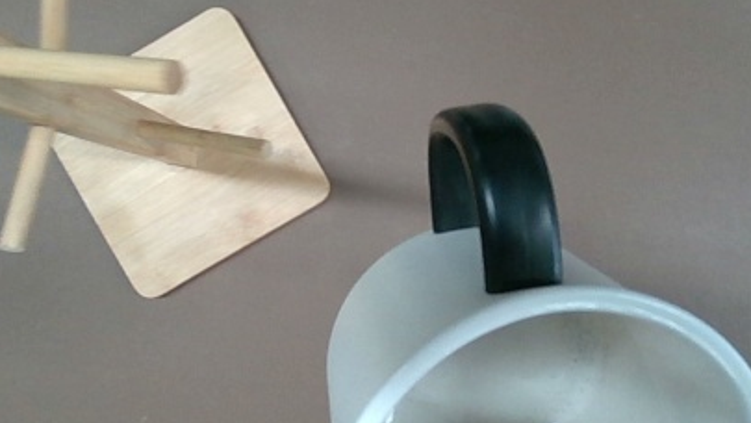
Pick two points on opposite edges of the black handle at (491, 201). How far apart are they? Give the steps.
Real size ≈ 4.0 cm
Opposite edges: (478, 104), (504, 289)
Apparent size = √((504 - 478)² + (289 - 104)²) = 187 px
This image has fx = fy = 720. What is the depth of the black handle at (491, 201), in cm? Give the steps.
Depth = focal length × real size / apparent size = 720 × 4.0 / 187 = 15.4 cm
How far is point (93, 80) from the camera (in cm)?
20.3
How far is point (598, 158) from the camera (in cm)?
52.9
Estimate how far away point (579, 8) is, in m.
0.528
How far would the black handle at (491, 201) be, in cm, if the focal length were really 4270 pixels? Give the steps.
Depth = focal length × real size / apparent size = 4270 × 4.0 / 187 = 91.3 cm
